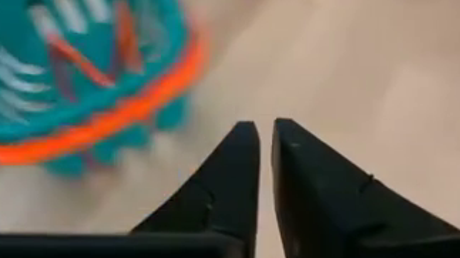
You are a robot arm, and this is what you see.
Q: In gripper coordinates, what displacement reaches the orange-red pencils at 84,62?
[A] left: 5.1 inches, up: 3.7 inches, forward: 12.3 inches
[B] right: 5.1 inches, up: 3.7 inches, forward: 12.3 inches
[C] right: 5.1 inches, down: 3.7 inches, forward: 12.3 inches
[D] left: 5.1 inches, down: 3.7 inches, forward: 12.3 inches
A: D
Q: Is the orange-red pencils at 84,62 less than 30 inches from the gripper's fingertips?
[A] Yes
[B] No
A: A
